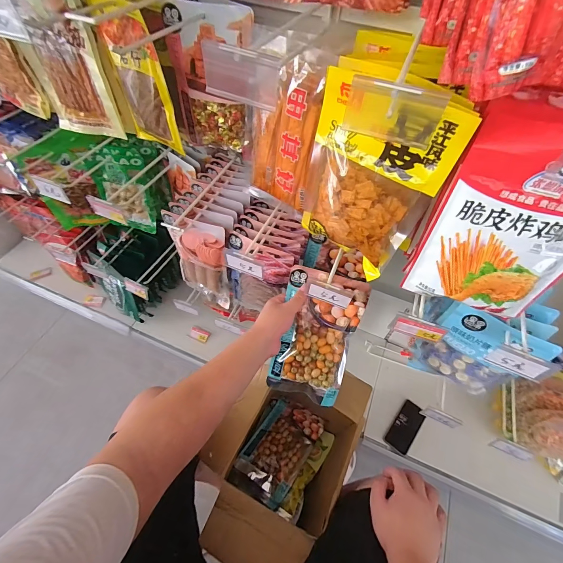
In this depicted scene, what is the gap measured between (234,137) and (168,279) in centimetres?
65.1

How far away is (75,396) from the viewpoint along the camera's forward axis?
1104 millimetres

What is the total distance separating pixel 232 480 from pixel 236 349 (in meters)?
0.447

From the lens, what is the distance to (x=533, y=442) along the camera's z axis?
84.4cm

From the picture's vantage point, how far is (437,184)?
35.1 centimetres

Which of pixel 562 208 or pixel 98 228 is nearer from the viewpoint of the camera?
pixel 562 208

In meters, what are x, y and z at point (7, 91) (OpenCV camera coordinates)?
(-0.614, -0.426, 0.689)

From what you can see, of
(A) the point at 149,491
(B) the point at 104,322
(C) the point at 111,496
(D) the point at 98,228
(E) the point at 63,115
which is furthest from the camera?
(B) the point at 104,322

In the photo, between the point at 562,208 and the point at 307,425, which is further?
the point at 307,425

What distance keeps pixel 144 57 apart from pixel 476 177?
0.550m

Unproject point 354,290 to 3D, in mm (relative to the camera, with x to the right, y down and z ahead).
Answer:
(131, 17, 551)

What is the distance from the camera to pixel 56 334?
122.6cm

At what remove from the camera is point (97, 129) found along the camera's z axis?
0.701 metres

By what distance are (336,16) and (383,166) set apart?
0.908 ft

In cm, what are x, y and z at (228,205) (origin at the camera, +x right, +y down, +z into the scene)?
(-11.7, -16.7, 67.6)

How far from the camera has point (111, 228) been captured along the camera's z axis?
107.5cm

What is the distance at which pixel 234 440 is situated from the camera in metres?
0.640

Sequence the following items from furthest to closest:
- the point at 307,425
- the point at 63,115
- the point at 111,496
the point at 307,425, the point at 63,115, the point at 111,496

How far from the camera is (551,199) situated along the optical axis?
321 millimetres

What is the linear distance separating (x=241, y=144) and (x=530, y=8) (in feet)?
1.675

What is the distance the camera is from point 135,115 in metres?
0.623

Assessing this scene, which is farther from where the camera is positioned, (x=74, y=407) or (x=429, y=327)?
(x=74, y=407)

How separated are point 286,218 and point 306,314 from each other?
220 millimetres
